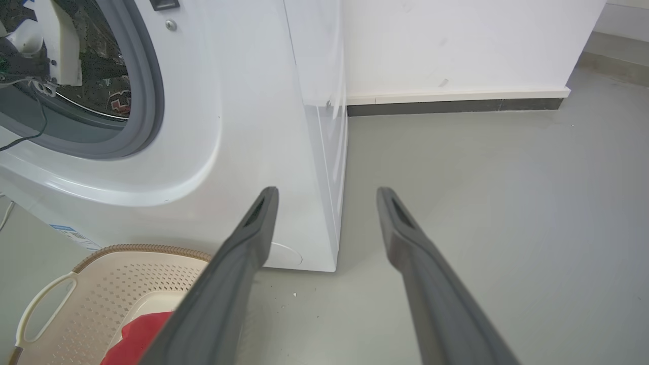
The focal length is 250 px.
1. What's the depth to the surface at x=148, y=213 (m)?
0.399 m.
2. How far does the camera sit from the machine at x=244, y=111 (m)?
0.234 m.
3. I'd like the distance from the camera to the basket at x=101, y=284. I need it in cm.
44.8 cm.
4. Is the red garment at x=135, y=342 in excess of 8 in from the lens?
Yes.
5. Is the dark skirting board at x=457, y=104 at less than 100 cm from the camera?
Yes.
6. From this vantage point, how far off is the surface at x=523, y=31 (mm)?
643 mm.
